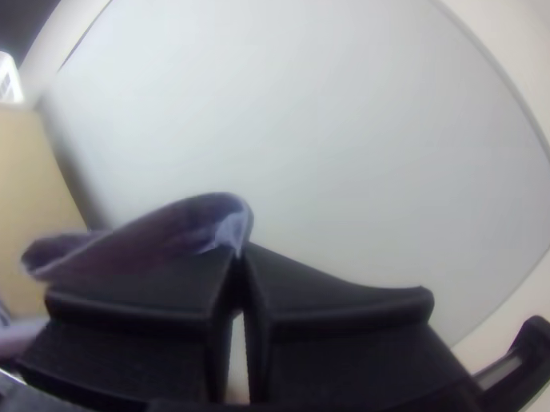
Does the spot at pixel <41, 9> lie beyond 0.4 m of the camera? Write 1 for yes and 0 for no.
1
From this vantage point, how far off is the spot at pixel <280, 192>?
0.716 m
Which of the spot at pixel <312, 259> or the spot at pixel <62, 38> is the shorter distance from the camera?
the spot at pixel <312, 259>
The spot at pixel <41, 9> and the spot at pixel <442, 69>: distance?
2.003 m
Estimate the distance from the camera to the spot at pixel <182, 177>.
0.768 m
